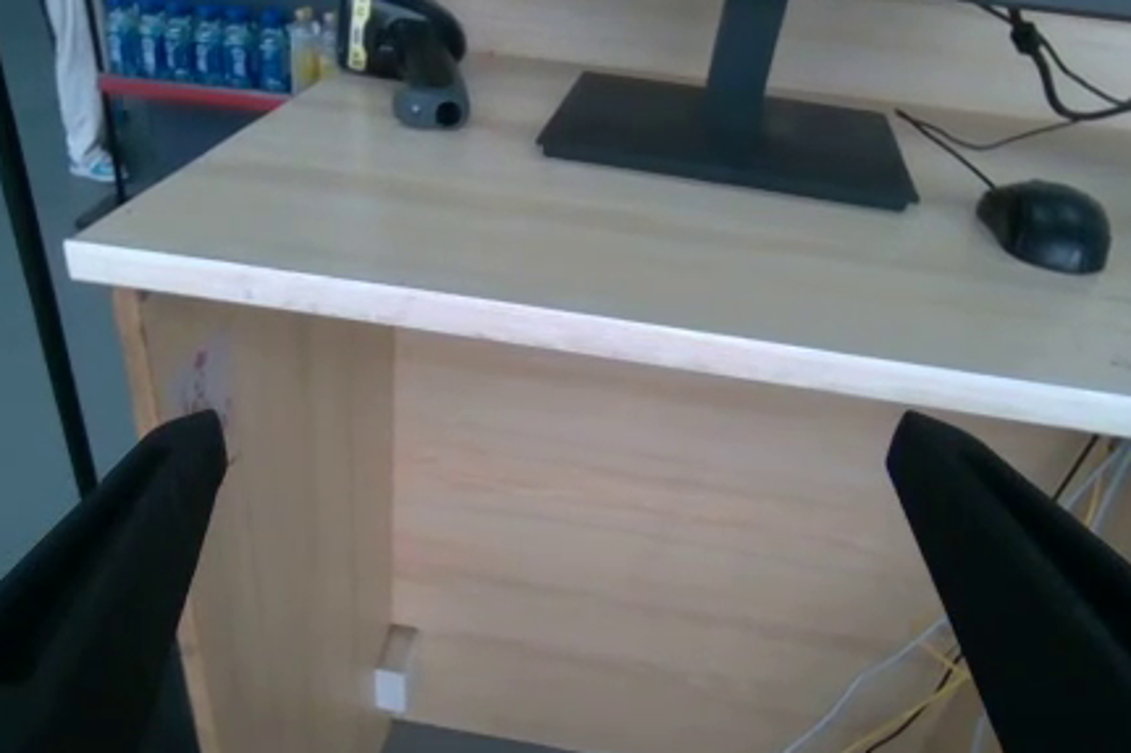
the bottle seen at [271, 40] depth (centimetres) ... 167.5
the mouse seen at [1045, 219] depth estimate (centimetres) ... 46.3
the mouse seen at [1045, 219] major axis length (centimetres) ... 7.4
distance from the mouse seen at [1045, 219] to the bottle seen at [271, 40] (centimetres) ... 159.4
